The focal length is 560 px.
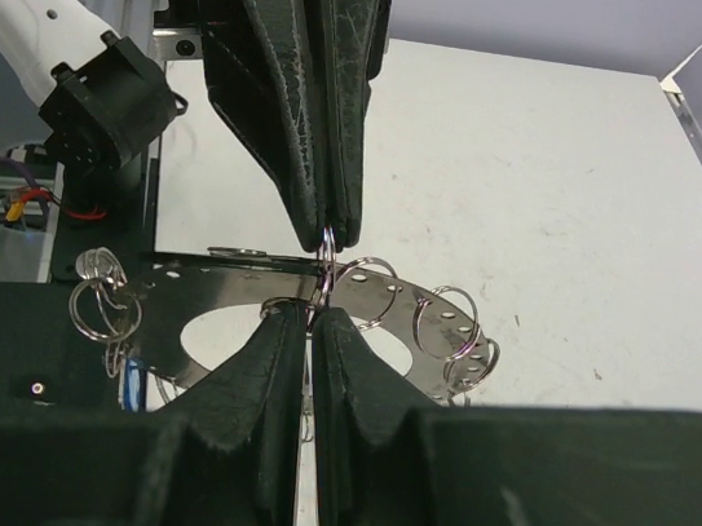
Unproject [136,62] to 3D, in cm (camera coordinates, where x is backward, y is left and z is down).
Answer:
(-38.9, 15.4, -14.4)

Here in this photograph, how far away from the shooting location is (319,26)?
135 mm

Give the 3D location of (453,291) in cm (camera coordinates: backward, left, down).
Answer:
(-55.9, -10.0, 2.8)

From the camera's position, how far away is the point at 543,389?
0.54 meters

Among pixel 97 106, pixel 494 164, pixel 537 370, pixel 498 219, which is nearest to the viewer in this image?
pixel 97 106

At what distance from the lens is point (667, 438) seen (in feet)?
0.11

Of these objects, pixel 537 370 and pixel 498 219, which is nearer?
pixel 537 370

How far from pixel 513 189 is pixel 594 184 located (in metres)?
0.12

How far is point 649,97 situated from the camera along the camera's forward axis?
832 mm

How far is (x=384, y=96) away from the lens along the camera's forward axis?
667mm

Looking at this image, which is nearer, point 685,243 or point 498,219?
point 498,219

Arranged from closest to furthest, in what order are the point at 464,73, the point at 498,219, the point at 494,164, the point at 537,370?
the point at 537,370, the point at 498,219, the point at 494,164, the point at 464,73

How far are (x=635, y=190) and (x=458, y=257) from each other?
0.969ft

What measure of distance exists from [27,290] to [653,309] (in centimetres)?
61.9

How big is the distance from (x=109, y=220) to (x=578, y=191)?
1.733 feet

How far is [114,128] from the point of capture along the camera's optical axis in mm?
381

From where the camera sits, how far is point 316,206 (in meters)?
0.14

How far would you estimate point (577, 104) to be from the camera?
30.36 inches

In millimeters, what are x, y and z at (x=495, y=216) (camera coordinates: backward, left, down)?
(-626, -158, -52)

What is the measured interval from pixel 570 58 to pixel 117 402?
2.510ft

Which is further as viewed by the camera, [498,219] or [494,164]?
[494,164]

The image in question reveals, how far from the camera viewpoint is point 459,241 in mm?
593

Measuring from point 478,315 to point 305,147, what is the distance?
1.468 ft
